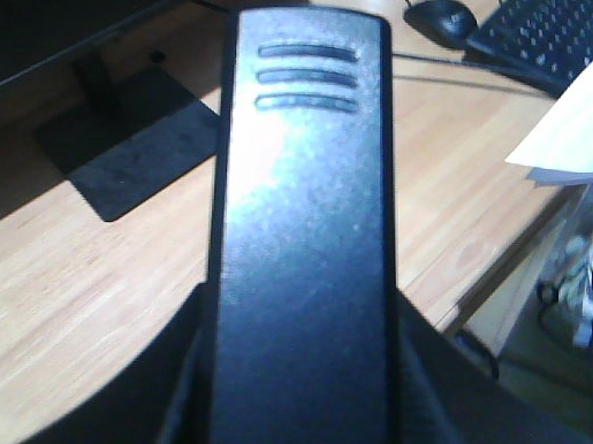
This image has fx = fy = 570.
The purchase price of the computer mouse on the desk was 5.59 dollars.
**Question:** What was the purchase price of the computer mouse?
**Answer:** 5.59 dollars

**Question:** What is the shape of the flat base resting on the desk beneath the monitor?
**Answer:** The flat base is rectangular.

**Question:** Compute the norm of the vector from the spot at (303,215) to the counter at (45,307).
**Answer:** Measured point to point, the spot at (303,215) and the counter at (45,307) are 0.501 m apart.

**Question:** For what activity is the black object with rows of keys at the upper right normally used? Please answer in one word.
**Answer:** Typing

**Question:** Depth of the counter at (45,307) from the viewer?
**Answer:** The depth of the counter at (45,307) is 0.531 m.

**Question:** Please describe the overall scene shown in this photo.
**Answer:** A dark gripper finger with three raised ridges near its tip extends up the middle of the view, above a light wooden desk. A black monitor stand is at the upper left, while a computer mouse, a black keyboard and some white paper are toward the right. Part of the floor is visible beyond the edge of the desk at the lower right.

